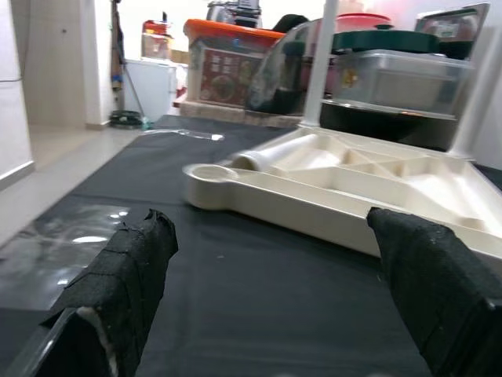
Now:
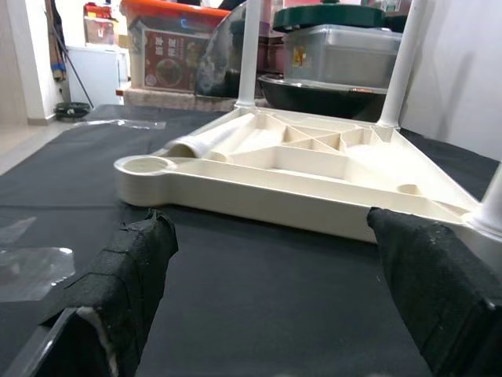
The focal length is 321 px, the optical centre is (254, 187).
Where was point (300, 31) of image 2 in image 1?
[352, 54]
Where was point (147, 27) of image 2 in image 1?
[207, 46]
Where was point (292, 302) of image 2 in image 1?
[353, 301]
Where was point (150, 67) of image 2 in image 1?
[206, 83]
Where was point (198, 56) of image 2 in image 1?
[251, 74]
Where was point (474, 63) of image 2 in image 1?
out of view
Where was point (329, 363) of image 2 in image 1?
[389, 353]
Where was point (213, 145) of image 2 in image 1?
[274, 161]
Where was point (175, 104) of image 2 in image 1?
[225, 118]
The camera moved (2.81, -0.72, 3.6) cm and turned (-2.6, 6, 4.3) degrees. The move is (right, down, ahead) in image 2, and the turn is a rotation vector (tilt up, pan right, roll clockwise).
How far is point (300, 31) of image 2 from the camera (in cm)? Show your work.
In image 1: (352, 54)
Lens distortion: small
Without the rotation = (352, 54) rotated by (2.6, -6, -4.3) degrees = (307, 34)
Disparity in x = 307 - 300 = 7 px, too small to triangulate
Depth ~ 90.3 cm
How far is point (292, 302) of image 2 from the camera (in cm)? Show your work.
In image 1: (353, 301)
Lens distortion: small
Without the rotation = (353, 301) rotated by (2.6, -6, -4.3) degrees = (323, 276)
Disparity in x = 323 - 292 = 31 px
Pixels from centre = 323 - 254 = 69 px
Depth = (focal length * move right - pixels from centre * move ahead) / disparity = (321 * 2.81 - 69 * 3.6) / 31 = (902.01 - 248.4) / 31 = 653.61 / 31 = 21.1 cm
